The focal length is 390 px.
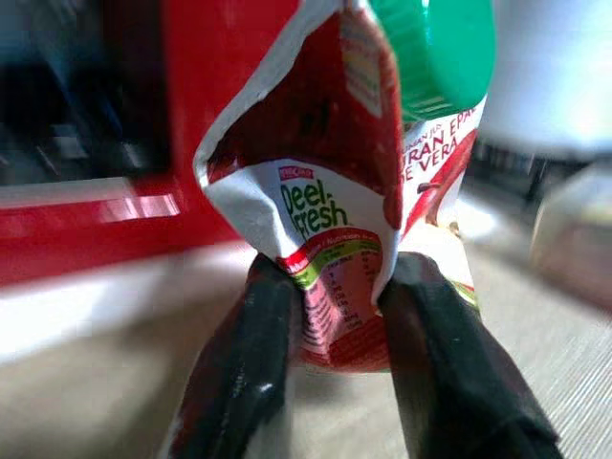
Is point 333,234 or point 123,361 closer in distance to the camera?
point 333,234

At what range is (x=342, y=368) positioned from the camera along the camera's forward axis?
4.09 inches

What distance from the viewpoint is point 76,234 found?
17.5cm

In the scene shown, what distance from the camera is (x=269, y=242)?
83 mm

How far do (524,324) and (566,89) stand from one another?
26.5cm

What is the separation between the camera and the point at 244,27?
6.83 inches

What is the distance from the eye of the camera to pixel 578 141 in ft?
1.264

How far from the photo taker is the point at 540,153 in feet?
1.274

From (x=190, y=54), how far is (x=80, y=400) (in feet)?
0.471

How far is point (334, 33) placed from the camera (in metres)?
0.060

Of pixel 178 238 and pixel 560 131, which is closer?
pixel 178 238

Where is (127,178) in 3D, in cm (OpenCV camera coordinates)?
(-8.7, -2.5, 19.0)

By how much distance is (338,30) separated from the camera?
0.195 ft

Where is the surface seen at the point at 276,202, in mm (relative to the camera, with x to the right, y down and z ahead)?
(-6, -6, 82)

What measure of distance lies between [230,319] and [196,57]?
0.461 feet

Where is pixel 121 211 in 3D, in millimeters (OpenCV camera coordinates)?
(-87, -9, 184)

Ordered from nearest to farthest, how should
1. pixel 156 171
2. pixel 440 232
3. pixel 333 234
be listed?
pixel 333 234
pixel 440 232
pixel 156 171

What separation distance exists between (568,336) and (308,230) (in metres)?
0.187

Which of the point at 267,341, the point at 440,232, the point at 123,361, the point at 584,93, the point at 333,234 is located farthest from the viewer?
the point at 584,93

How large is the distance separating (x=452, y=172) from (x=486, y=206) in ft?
0.836

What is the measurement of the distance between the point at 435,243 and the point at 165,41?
0.442ft

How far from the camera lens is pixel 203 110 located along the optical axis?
18.2 cm

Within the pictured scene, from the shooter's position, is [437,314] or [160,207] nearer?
[437,314]
